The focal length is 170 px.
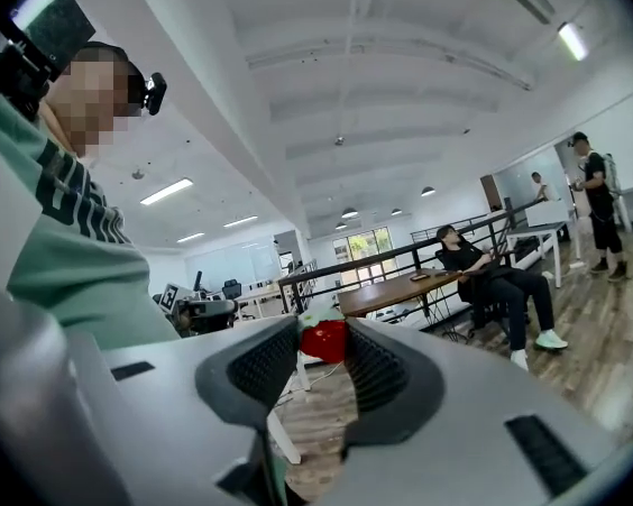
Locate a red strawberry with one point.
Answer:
[324, 341]

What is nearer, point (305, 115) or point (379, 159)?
point (305, 115)

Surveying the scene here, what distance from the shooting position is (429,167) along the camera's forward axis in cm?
554.2

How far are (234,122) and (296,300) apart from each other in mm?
1753

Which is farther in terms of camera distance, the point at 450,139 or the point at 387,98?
the point at 450,139

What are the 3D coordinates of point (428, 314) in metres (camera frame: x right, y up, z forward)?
(1.370, -0.790, 1.816)

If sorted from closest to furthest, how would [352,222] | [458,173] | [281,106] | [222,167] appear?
1. [281,106]
2. [222,167]
3. [458,173]
4. [352,222]

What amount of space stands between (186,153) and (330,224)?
6.422 meters

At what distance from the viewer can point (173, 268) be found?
562.2 cm

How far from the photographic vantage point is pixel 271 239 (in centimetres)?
662.0

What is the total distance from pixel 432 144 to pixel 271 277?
7.536 metres

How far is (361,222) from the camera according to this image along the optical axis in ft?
25.946

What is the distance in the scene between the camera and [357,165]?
4966 mm

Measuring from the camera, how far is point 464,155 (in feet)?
14.100

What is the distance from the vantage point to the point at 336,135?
3326 millimetres

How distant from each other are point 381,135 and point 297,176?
273.5 centimetres

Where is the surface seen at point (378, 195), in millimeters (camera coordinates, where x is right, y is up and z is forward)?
(2771, 2525, 6944)

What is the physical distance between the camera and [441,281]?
1163 millimetres
